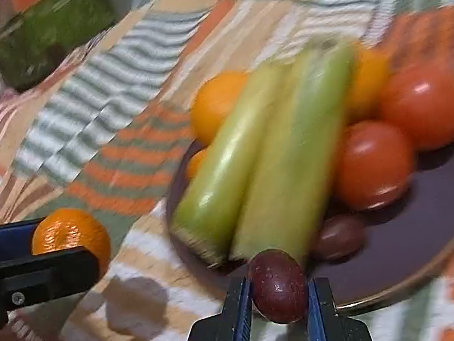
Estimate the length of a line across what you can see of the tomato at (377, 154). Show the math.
Real span ≈ 4.3 cm
Edges: (371, 209), (381, 122)
Span in the image = √((381 − 371)² + (209 − 122)²) = 88 px
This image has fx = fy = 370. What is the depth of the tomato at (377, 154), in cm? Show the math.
Depth = focal length × real span ÷ span in the image = 370 × 4.3 ÷ 88 = 18.1 cm
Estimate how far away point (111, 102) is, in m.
0.350
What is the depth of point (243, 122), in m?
0.187
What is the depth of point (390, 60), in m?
0.281
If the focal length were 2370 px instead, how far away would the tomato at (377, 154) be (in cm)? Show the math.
Depth = focal length × real span ÷ span in the image = 2370 × 4.3 ÷ 88 = 115.8 cm
